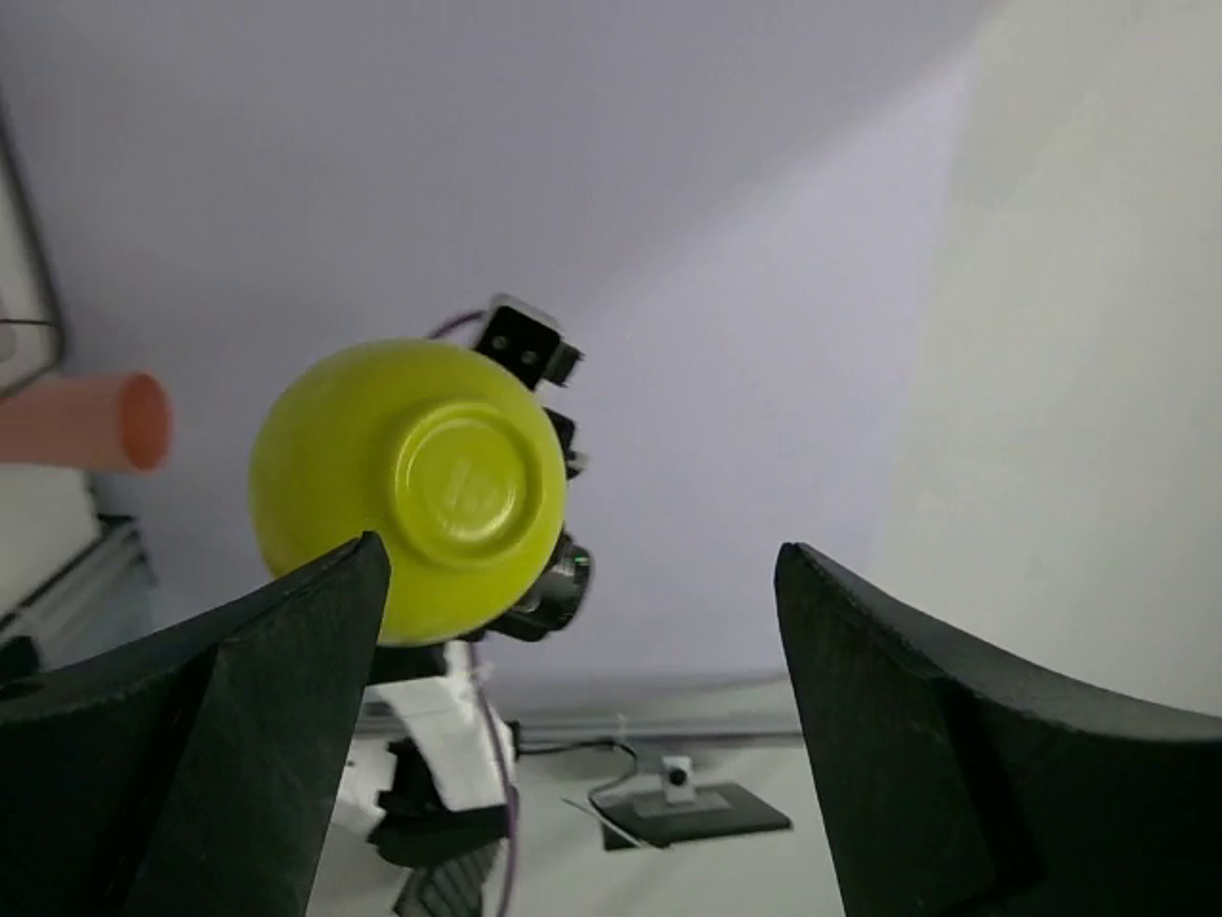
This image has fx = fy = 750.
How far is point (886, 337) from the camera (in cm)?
79.2
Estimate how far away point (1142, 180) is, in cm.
77.4
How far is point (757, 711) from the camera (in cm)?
100.8
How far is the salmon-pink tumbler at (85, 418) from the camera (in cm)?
60.3
